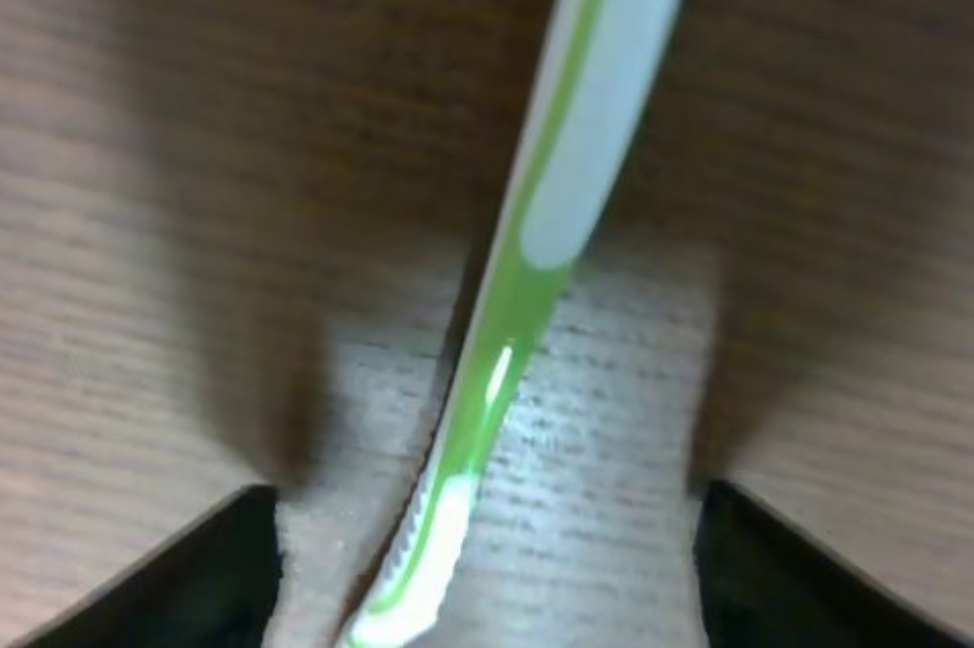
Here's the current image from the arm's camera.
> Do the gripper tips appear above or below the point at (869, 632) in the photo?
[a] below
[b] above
b
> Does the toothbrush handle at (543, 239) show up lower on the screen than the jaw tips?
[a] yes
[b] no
b
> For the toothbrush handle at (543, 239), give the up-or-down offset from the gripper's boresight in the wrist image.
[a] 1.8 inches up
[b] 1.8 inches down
a
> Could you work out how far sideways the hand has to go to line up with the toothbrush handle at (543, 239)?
0.3 inches to the right
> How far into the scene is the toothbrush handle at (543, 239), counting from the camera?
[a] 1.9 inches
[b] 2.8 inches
b
